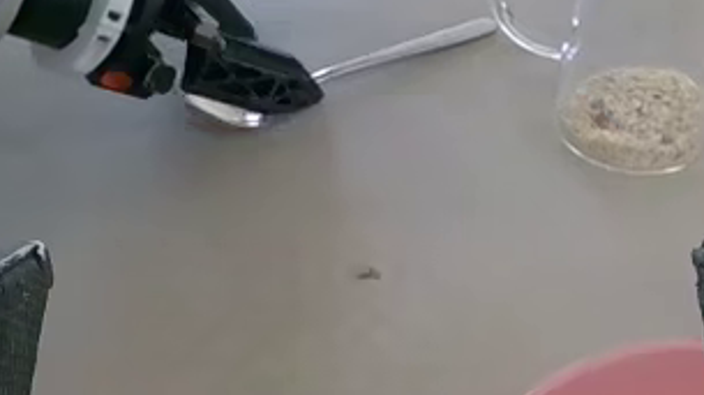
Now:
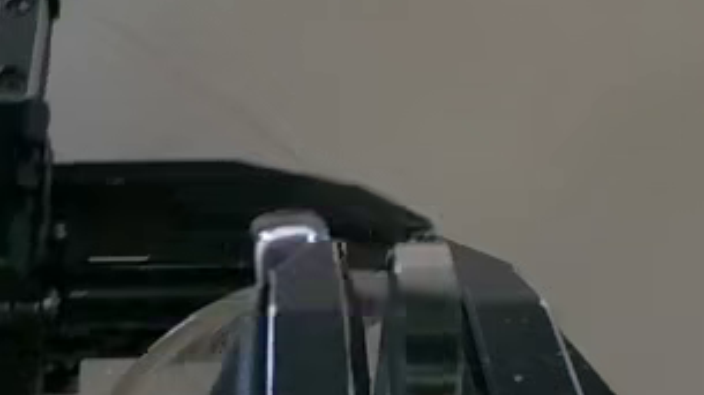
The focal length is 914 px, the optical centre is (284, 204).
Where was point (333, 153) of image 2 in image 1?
out of view
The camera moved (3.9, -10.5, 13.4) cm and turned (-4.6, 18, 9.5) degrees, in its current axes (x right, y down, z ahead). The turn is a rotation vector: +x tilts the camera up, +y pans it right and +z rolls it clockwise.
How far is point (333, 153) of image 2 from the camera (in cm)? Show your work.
Same point in image 1: out of view, so can't triangulate
Estimated depth ≈ 32.6 cm
